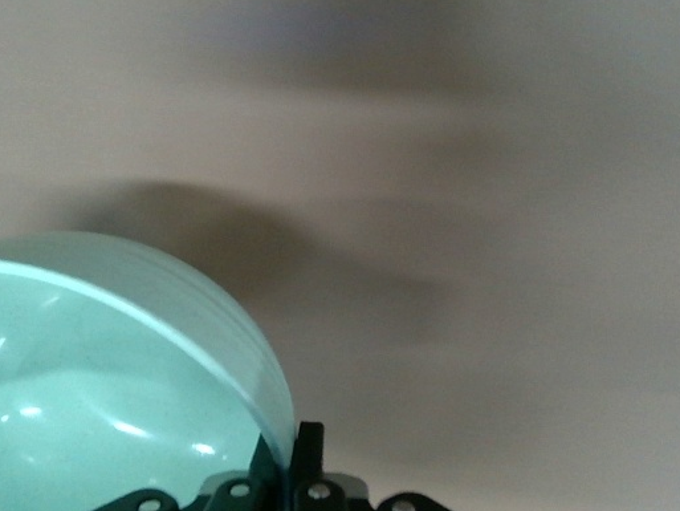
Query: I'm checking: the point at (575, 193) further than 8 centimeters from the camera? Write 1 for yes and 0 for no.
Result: 1
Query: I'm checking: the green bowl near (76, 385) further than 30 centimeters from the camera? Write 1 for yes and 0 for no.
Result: 0
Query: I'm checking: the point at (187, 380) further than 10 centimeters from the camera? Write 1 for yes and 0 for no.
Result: 1
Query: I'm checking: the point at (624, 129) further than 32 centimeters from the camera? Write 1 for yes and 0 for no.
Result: 0
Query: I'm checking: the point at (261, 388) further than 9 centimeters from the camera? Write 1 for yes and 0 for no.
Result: 1
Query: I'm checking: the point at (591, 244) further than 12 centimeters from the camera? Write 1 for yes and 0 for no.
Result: 1
